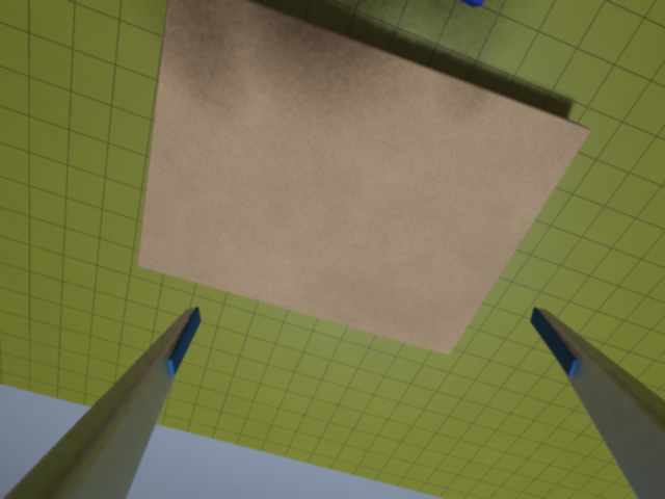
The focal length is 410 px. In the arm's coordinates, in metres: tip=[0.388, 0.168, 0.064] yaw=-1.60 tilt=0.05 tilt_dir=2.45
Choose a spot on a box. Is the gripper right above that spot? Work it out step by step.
Box: at (338, 174)
Going straight down, the gripper lands at: (358, 184)
Offset right in the picture ≈ -0.012 m
Offset up in the picture ≈ 0.007 m
Picture right, in the arm's axes = (cos(yaw), sin(yaw)) = (cos(-1.60), sin(-1.60)) = (-0.029, -1.000)
Picture up, in the arm's axes = (-sin(yaw), cos(yaw)) = (1.000, -0.029)
Move = offset right × picture right + offset up × picture up = -0.012 × (-0.029, -1.000) + 0.007 × (1.000, -0.029) = (0.007, 0.012) m
New position = tip + move = (0.388, 0.168) + (0.007, 0.012) = (0.395, 0.180) m
Distance to move = √(0.007² + 0.012²) = 0.014 m
Lined up (within 0.02 m)? 0.014 < 0.02, so yes
